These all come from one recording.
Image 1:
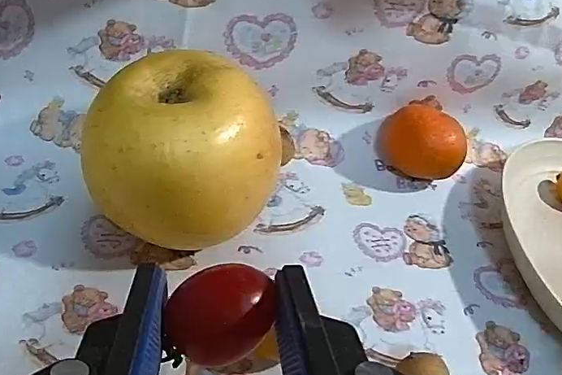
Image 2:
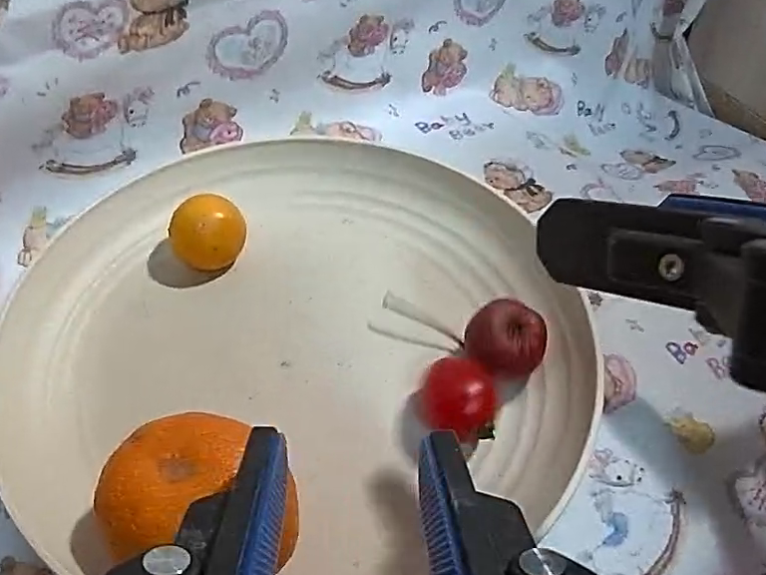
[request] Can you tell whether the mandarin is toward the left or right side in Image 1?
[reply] right
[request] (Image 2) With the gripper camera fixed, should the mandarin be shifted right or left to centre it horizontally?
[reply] right
